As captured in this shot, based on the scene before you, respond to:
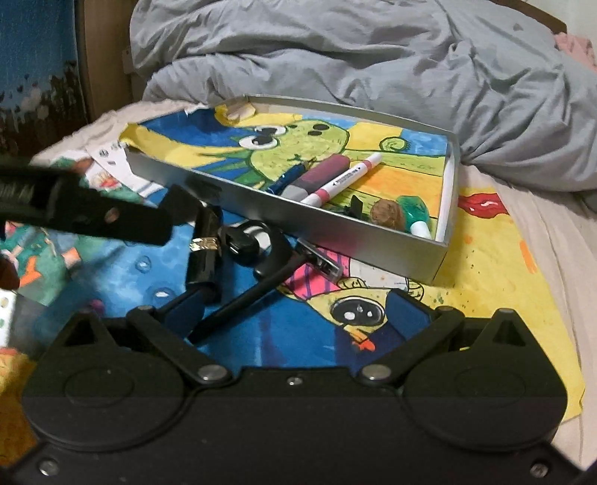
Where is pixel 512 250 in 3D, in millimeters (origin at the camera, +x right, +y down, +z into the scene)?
(189, 21, 187)

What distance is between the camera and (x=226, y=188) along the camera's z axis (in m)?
0.21

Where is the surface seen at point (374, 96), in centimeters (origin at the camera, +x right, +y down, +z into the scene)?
(11.2, -18.6, 35.9)

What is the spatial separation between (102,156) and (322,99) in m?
0.36

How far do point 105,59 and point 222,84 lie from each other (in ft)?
2.88

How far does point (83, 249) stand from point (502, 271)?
35.4cm

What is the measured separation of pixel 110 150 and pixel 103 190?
5.47 inches

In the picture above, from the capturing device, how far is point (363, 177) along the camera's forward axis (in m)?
0.28

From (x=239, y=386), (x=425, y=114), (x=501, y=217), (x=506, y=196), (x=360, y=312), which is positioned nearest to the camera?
(x=239, y=386)

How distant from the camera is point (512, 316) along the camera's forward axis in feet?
0.23

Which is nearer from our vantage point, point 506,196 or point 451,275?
point 451,275

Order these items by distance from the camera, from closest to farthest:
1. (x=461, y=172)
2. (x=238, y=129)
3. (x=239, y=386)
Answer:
(x=239, y=386)
(x=461, y=172)
(x=238, y=129)

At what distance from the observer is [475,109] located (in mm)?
297

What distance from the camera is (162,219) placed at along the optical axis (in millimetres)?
124

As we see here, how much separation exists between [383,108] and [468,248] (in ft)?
0.82

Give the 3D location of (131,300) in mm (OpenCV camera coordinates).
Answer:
(-111, 50, 157)

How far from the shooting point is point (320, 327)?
146 mm

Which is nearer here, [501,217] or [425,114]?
[501,217]

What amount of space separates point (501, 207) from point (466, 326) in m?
0.23

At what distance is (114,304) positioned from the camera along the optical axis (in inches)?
6.04

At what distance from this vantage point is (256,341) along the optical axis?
5.48 inches

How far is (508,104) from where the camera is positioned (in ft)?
0.92

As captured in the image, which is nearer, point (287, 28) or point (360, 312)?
point (360, 312)
